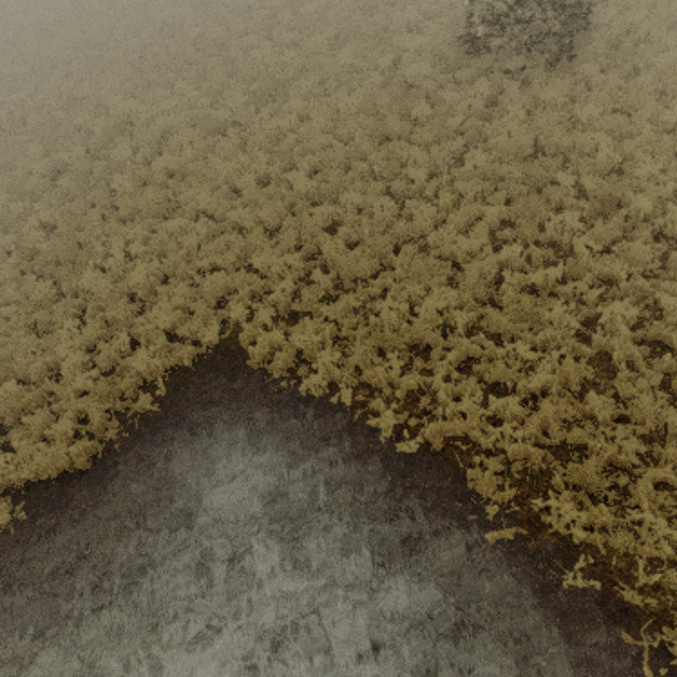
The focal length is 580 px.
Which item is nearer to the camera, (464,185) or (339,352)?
(339,352)

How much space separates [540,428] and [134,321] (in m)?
7.89

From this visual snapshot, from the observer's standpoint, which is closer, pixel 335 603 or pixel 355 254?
pixel 335 603

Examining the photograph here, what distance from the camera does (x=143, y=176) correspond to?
1525 centimetres

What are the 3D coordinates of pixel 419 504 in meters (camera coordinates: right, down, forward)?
(1.11, 2.26, 8.80)

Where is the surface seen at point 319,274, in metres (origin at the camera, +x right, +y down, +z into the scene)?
(-0.39, -1.32, 11.44)

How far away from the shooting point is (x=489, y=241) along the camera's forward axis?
37.2 feet

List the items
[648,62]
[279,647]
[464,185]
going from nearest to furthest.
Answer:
1. [279,647]
2. [464,185]
3. [648,62]

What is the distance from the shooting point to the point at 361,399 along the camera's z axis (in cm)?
990

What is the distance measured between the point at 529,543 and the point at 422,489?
1515 mm

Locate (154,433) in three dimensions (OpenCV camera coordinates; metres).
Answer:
(-3.27, 1.61, 10.48)

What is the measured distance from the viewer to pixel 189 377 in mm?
11035

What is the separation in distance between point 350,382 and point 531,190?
5521 mm

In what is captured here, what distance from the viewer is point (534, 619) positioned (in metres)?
7.73

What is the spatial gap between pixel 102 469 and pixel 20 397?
245 centimetres

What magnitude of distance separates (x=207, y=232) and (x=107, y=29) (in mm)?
16882

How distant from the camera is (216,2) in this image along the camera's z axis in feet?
74.1

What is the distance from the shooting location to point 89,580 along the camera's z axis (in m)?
9.24

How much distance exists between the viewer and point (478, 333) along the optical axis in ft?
33.4

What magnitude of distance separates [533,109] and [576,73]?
1814 mm

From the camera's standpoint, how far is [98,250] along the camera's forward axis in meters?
13.5

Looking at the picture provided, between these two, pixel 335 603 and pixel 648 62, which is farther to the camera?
pixel 648 62

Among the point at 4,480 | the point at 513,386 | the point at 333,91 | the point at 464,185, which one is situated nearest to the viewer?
the point at 513,386
